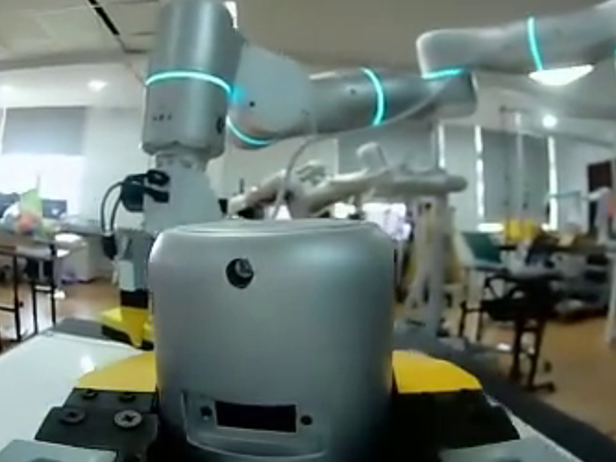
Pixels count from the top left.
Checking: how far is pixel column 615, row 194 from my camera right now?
Roughly 420.1 centimetres.
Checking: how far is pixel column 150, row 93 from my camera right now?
Roughly 38.0 centimetres.
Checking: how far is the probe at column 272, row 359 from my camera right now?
Roughly 6.8 centimetres.
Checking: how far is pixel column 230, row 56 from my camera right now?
Roughly 40.2 centimetres.
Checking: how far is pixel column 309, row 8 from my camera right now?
Roughly 278.5 centimetres.
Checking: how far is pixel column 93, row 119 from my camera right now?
Roughly 441.2 centimetres.
